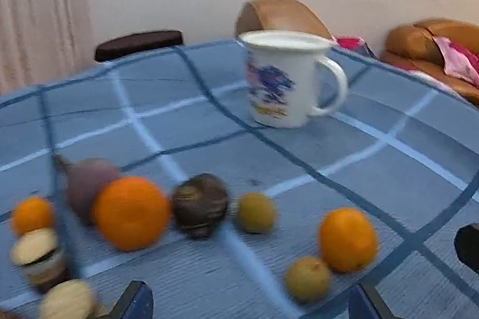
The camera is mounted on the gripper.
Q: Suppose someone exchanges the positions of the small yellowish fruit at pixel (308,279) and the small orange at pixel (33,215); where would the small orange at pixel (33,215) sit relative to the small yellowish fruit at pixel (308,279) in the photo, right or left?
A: right
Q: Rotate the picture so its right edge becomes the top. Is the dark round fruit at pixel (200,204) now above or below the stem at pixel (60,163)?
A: above
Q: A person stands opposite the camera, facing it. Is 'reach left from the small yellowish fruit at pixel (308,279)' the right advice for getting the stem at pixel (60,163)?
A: no
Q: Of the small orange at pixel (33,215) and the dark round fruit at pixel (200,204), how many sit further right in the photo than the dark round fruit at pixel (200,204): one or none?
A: none
